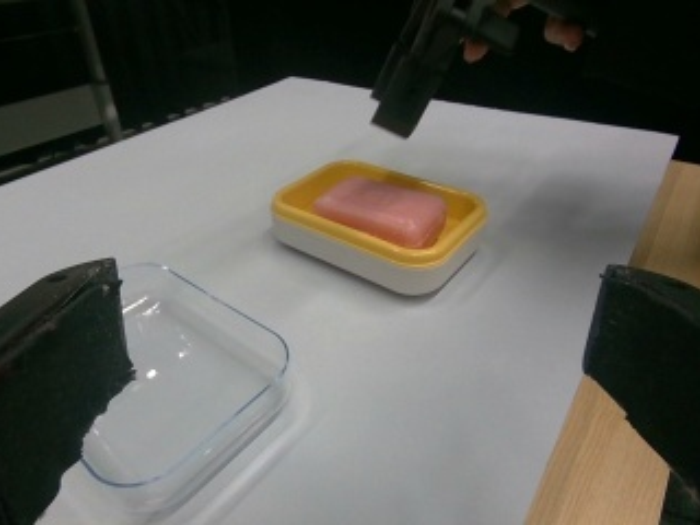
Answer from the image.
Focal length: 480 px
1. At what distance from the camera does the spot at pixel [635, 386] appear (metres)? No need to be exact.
I'd estimate 0.08 metres.
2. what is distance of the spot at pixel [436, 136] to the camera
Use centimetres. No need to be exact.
The depth is 52 centimetres.
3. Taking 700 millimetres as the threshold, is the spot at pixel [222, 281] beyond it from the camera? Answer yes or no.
No.
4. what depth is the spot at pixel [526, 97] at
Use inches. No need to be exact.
Its depth is about 36 inches.
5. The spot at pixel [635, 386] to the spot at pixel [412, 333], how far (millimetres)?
Close to 187 millimetres.
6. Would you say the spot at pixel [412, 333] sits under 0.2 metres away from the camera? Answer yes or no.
No.
